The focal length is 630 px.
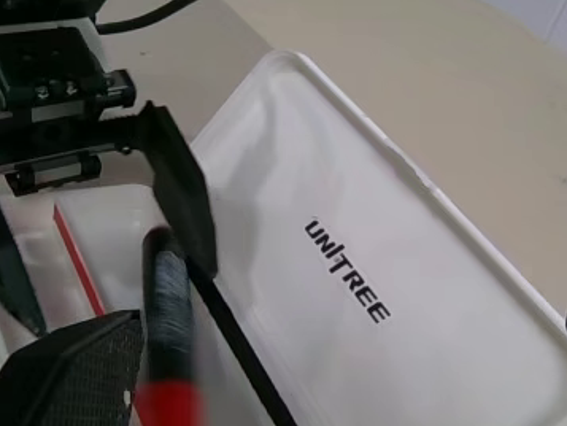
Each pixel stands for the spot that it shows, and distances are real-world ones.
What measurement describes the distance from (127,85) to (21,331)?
0.091 meters

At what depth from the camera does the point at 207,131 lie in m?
0.258

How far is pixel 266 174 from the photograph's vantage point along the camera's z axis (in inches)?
9.44

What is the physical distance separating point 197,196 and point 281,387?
75 millimetres

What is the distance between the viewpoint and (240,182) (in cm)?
24.6

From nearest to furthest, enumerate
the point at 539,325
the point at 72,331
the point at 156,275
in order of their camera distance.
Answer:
the point at 72,331, the point at 539,325, the point at 156,275

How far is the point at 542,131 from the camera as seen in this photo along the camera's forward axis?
484 millimetres

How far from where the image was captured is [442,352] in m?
0.180

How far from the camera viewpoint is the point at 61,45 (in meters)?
0.212

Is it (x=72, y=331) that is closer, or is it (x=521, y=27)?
(x=72, y=331)

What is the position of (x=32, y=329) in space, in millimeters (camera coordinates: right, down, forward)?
(-77, 36, 191)

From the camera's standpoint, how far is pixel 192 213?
0.752 ft

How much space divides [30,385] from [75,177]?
7.04 inches

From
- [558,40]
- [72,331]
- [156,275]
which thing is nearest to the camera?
[72,331]

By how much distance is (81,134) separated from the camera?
22.8 cm

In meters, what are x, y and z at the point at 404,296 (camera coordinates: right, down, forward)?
(0.038, 0.026, 0.194)

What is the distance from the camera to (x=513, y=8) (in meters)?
0.703

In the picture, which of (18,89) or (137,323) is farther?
(18,89)

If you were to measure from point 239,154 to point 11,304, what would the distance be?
0.101 metres

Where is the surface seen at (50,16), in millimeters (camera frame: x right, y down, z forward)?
(-73, -61, 205)

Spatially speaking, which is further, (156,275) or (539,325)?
(156,275)

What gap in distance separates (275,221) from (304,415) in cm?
7.2

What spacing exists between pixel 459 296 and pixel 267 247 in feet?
0.257
